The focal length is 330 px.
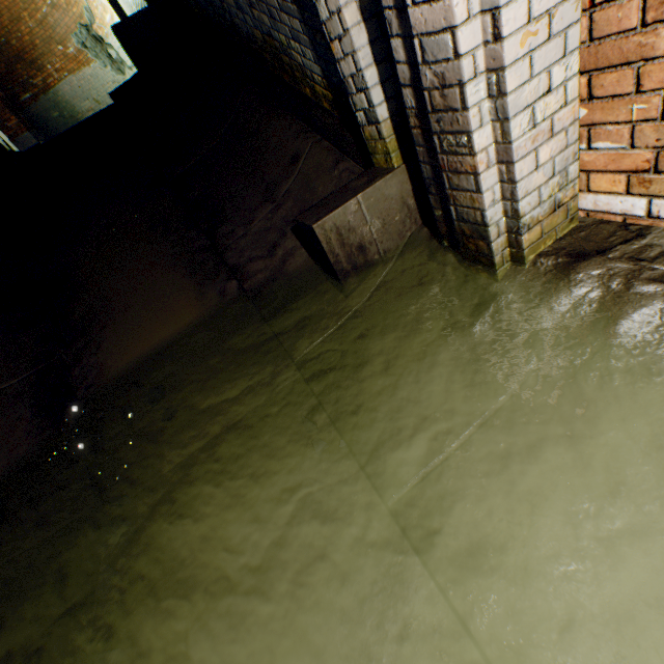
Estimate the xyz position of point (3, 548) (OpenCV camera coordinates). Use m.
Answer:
(-2.17, 1.43, 2.19)

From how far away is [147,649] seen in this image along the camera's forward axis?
61.0 inches

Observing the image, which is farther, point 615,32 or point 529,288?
point 529,288

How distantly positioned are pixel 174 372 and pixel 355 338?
61.0 inches

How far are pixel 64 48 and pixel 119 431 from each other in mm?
14522

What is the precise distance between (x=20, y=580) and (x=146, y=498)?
766 millimetres

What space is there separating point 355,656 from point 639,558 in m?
1.00

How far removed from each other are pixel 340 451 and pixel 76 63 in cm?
1565

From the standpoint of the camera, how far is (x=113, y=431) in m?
2.60

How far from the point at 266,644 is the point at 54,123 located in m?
16.6

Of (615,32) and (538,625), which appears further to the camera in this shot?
(615,32)

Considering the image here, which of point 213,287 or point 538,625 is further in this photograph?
point 213,287

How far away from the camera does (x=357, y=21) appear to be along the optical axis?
1.71 metres

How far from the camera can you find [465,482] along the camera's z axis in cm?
134

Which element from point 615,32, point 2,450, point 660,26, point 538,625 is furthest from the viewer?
point 2,450

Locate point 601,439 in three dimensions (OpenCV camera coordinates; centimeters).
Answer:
(95, 38, 117)

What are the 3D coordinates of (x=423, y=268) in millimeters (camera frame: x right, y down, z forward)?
(601, -418, 2174)

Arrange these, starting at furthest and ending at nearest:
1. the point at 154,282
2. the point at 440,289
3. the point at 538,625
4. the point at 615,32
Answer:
the point at 154,282 > the point at 440,289 > the point at 615,32 > the point at 538,625

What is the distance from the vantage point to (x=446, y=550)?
1216 mm

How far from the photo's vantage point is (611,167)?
142 cm

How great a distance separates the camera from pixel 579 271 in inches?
56.4

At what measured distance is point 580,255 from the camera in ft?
4.86

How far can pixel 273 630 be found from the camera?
1.39 meters
